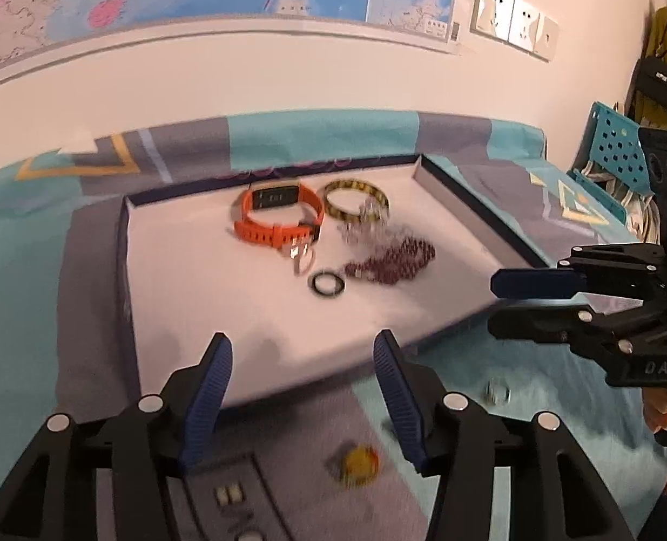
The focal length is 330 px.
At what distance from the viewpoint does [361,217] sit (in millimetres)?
271

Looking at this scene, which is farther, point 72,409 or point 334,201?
point 334,201

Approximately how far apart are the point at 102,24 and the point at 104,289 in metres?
0.25

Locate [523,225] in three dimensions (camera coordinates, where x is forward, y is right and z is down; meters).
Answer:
(0.326, 0.214, -0.048)

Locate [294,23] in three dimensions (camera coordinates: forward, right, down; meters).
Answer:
(0.275, -0.035, -0.257)

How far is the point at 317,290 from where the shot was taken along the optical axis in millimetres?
220

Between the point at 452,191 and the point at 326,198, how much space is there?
132mm

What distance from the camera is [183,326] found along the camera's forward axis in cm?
18.5

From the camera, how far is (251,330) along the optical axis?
0.19 meters

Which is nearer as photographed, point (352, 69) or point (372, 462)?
point (372, 462)

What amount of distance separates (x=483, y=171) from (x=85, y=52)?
481mm

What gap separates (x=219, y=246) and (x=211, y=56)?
0.20m

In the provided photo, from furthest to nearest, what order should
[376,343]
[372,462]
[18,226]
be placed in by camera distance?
1. [18,226]
2. [372,462]
3. [376,343]

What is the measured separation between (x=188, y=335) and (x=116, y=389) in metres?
0.06

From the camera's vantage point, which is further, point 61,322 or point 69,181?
point 69,181

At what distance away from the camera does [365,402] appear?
6.84 inches

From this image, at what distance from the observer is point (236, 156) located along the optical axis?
333 millimetres

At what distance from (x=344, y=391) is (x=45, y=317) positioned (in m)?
0.21

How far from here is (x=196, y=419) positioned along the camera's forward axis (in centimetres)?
7.4

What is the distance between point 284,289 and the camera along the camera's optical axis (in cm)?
21.9

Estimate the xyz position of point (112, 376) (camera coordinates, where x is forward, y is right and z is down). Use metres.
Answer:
(0.151, -0.123, 0.062)

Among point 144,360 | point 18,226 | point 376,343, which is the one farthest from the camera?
point 18,226

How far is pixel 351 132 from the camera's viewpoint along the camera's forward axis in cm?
37.8
